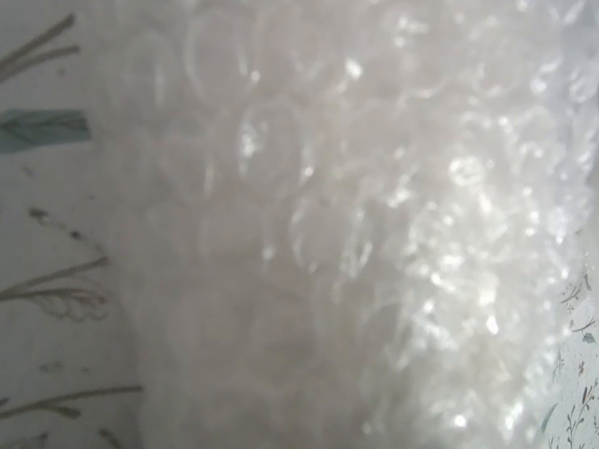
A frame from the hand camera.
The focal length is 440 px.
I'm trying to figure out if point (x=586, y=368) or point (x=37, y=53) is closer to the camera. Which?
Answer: point (x=37, y=53)
